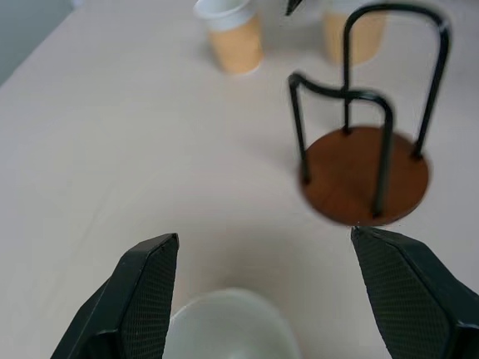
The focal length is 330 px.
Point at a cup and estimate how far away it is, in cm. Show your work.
Pixel: (230, 20)
Edges: (210, 38), (259, 32)
Apparent span = sqrt((259 - 210)^2 + (38 - 32)^2) = 49 px
Physical span: about 5.6 cm
Depth = focal length * physical span / apparent span = 330 * 5.6 / 49 = 37.7 cm
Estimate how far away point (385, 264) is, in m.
0.083
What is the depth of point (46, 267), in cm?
31.8
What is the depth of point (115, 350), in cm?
6.1
